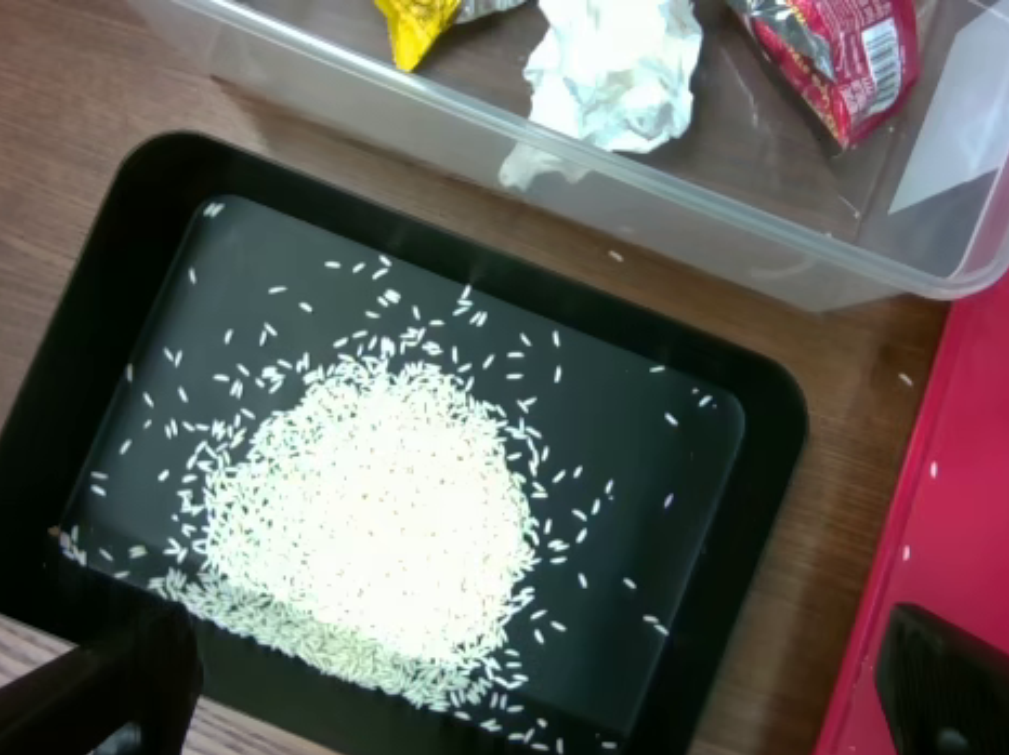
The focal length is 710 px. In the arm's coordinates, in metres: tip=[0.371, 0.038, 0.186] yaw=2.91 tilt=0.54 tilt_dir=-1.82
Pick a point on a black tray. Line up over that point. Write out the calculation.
Black tray: pixel (618, 689)
Spot straight below the gripper: (534, 514)
Error right in the picture ≈ 0.035 m
Error up in the picture ≈ -0.070 m
Picture right, in the arm's axes = (cos(yaw), sin(yaw)) = (cos(2.91), sin(2.91)) = (-0.973, 0.230)
Picture up, in the arm's axes = (-sin(yaw), cos(yaw)) = (-0.230, -0.973)
Move = error right · picture right + error up · picture up = 0.035 · (-0.973, 0.230) + (-0.070) · (-0.230, -0.973) = (-0.018, 0.076) m
Target = tip + move = (0.371, 0.038) + (-0.018, 0.076) = (0.353, 0.114) m
Length of the move = √((-0.018)² + 0.076²) = 0.078 m
Lined up before moving (within 0.02 m)? 0.078 ≥ 0.02, so no
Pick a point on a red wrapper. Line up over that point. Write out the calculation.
Red wrapper: pixel (839, 44)
Spot straight below the gripper: (534, 514)
Error right in the picture ≈ 0.108 m
Error up in the picture ≈ 0.173 m
Picture right, in the arm's axes = (cos(yaw), sin(yaw)) = (cos(2.91), sin(2.91)) = (-0.973, 0.230)
Picture up, in the arm's axes = (-sin(yaw), cos(yaw)) = (-0.230, -0.973)
Move = error right · picture right + error up · picture up = 0.108 · (-0.973, 0.230) + 0.173 · (-0.230, -0.973) = (-0.145, -0.143) m
Target = tip + move = (0.371, 0.038) + (-0.145, -0.143) = (0.226, -0.105) m
Length of the move = √((-0.145)² + (-0.143)²) = 0.204 m
Lined up before moving (within 0.02 m)? 0.204 ≥ 0.02, so no
